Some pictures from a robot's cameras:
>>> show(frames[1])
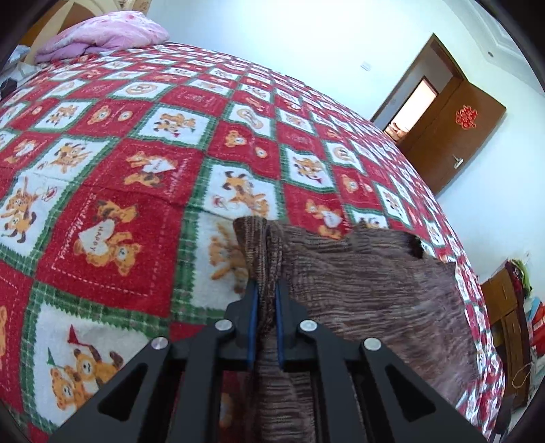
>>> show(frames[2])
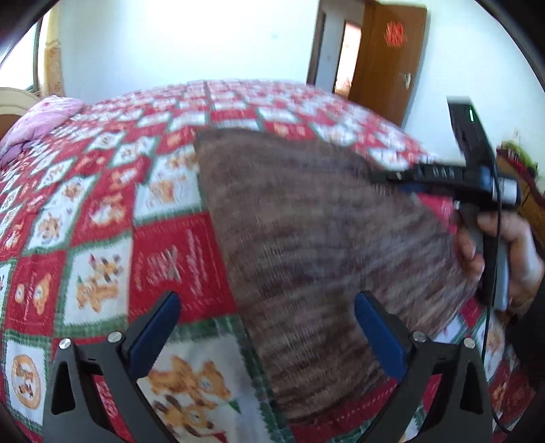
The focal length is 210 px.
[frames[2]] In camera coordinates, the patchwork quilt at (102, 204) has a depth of 7.3 inches.
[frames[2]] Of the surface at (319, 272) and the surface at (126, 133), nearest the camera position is the surface at (319, 272).
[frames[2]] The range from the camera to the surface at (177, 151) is 10.5 inches.
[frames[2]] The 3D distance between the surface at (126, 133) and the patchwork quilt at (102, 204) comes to 10.2 inches.
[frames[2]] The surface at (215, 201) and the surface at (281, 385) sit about 4.7 inches from each other.
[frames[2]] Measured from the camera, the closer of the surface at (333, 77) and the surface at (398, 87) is the surface at (398, 87).
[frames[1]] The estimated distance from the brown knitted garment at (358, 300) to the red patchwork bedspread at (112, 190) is 8.4 inches.
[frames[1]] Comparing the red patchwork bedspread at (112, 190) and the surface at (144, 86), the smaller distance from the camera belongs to the red patchwork bedspread at (112, 190).
